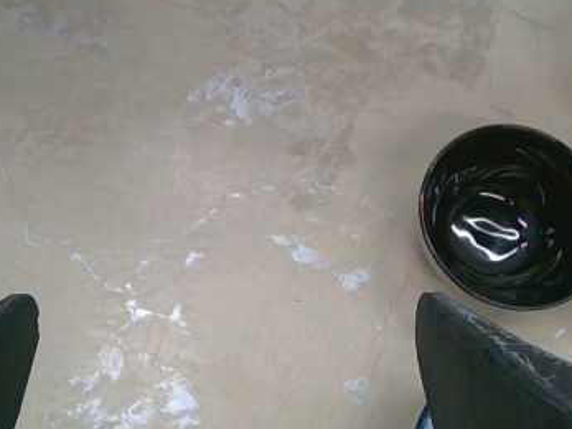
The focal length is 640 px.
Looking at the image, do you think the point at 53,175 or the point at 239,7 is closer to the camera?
the point at 53,175

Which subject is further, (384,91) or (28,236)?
(384,91)

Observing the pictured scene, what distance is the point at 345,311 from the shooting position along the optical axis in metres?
0.415

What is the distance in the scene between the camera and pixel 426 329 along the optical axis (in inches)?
5.53

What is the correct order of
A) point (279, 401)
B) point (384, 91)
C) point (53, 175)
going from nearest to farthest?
point (279, 401) → point (53, 175) → point (384, 91)

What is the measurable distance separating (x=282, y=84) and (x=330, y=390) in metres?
0.210

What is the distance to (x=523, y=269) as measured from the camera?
406 mm

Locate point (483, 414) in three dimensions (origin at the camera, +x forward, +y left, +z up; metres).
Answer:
(0.106, -0.032, -0.033)

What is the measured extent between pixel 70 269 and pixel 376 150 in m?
0.220

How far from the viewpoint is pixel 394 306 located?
41.8 cm

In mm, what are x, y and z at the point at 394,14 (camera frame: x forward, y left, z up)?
(475, -80, 149)

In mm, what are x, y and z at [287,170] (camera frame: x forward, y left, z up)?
(438, -1, 30)

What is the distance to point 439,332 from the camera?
0.430 ft

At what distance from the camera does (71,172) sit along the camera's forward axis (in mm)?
429

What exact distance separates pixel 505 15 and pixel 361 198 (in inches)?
7.22

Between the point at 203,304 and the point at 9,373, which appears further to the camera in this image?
the point at 203,304

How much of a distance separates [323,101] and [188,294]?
6.44 inches

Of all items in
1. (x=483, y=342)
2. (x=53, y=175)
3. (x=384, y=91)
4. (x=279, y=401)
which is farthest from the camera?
(x=384, y=91)

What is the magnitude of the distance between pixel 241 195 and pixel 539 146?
0.622 feet

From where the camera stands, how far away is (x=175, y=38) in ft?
1.507

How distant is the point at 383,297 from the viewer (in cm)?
41.9

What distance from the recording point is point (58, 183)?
0.426m

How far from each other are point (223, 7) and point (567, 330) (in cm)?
32.5
